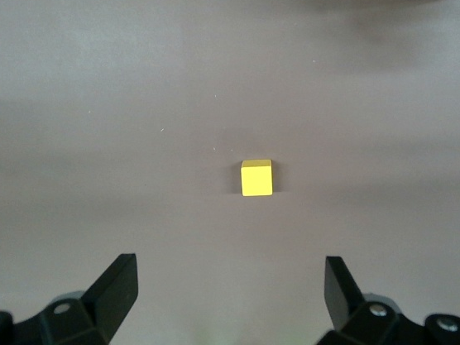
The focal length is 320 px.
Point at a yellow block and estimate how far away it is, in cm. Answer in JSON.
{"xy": [255, 179], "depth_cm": 52.0}
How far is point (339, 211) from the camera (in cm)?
57.9
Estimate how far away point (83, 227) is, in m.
0.601
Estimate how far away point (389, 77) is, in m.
0.530
